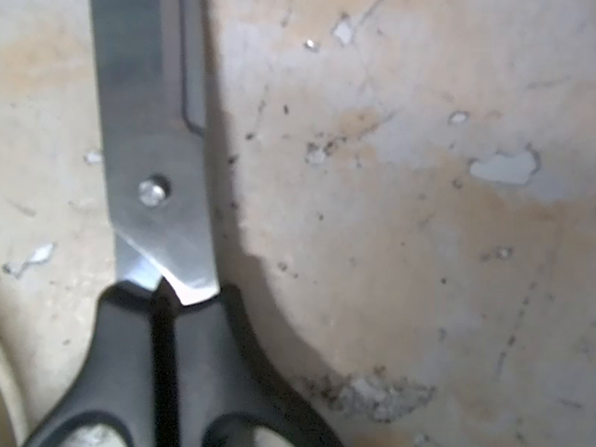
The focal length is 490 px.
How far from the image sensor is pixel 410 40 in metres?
0.071

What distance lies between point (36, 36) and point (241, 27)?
0.035 metres

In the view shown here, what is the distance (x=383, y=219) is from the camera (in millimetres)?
78

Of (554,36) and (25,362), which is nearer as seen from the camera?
(554,36)

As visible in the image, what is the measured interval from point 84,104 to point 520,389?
0.283 feet

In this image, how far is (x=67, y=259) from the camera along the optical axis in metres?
0.093

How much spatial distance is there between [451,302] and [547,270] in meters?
0.016

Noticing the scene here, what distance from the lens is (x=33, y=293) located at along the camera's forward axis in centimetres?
9.5

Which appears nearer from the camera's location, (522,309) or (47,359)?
(522,309)

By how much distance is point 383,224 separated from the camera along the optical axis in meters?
0.078

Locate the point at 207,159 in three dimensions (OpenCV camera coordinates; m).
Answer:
(-0.014, -0.010, 0.081)

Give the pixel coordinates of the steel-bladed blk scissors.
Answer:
(171, 293)

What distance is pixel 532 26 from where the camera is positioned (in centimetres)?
6.8

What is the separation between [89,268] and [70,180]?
15mm

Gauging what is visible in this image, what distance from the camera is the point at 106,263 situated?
92mm

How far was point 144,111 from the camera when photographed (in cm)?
8.1

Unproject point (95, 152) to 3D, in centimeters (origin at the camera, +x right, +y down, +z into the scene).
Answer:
(-3.4, -1.1, 8.8)

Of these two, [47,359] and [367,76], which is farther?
[47,359]
